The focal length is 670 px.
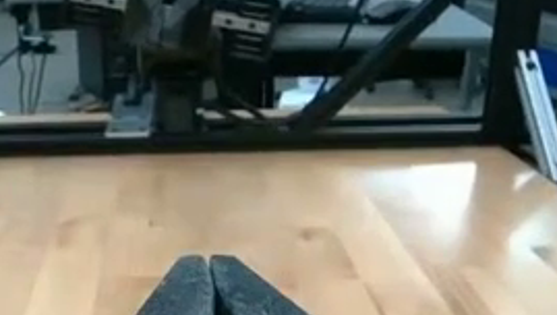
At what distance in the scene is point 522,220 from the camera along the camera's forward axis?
2.018 ft

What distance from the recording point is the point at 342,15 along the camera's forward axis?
3.939ft

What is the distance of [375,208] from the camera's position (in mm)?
626

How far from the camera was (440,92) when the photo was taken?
1.013 metres

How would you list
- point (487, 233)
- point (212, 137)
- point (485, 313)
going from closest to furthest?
point (485, 313), point (487, 233), point (212, 137)

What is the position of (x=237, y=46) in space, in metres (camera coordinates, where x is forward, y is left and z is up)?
(0.595, 0.038, 0.097)

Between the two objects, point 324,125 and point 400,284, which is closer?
point 400,284

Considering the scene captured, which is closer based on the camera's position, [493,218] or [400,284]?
[400,284]

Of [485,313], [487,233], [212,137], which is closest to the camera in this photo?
[485,313]

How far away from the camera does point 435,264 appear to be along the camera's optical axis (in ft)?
1.737

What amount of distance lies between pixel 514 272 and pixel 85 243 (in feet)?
1.062

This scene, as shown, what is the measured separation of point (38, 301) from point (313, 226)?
24.2cm

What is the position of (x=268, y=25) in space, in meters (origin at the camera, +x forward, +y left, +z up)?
(0.585, 0.011, 0.112)

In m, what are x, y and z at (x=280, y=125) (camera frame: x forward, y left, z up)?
(0.784, 0.001, 0.036)

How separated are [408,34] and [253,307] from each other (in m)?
0.703

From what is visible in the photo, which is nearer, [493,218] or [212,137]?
[493,218]

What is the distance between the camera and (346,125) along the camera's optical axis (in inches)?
32.01

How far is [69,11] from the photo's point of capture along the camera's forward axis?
1.863 ft

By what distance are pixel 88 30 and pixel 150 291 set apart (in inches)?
9.78

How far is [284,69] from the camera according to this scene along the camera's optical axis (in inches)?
43.34

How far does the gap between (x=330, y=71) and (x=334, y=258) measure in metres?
0.606

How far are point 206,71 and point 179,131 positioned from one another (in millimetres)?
74

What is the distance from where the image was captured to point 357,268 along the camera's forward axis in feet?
1.689
